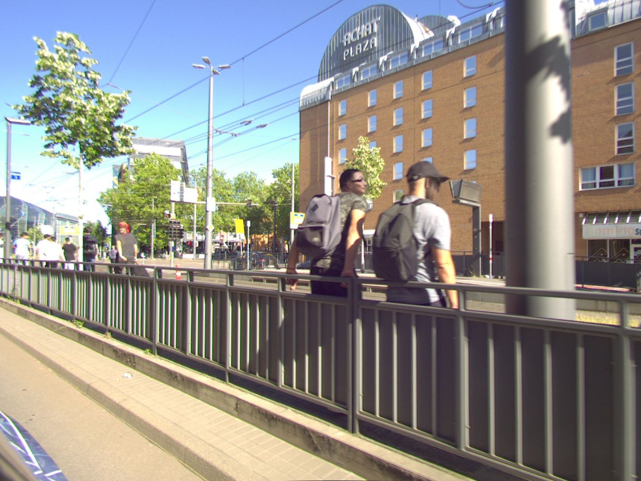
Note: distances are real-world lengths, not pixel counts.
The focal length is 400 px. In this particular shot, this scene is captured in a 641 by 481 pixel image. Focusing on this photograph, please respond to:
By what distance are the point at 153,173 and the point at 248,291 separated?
69.9 m

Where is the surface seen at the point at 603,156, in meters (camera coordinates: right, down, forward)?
(20.42, -5.90, 27.95)

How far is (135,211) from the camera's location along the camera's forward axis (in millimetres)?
76550

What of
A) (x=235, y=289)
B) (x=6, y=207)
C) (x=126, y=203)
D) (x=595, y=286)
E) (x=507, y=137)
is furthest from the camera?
(x=126, y=203)

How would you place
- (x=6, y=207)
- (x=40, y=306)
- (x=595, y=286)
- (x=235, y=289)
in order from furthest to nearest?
1. (x=235, y=289)
2. (x=6, y=207)
3. (x=40, y=306)
4. (x=595, y=286)

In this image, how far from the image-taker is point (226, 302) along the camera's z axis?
37.3 ft

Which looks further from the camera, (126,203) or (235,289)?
(126,203)

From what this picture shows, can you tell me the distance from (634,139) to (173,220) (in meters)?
73.5

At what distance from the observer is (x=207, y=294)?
45.6 feet

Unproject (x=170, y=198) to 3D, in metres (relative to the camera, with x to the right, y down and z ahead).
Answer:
(-28.87, -7.78, 78.15)

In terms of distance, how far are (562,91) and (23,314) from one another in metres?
9.60

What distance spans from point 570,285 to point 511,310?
348 inches

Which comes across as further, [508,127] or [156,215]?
[156,215]

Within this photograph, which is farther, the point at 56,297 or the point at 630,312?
the point at 630,312

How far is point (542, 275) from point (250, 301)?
10.2m

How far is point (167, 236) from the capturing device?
81256 mm

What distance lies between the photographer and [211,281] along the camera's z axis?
2009 centimetres

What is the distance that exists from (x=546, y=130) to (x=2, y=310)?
1155 centimetres

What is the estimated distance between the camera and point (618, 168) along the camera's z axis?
27512 millimetres

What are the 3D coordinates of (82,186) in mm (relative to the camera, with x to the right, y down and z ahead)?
(-5092, -1114, 8789)

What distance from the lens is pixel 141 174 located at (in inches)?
3035

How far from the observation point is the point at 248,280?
1908cm

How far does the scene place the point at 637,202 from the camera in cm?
2648
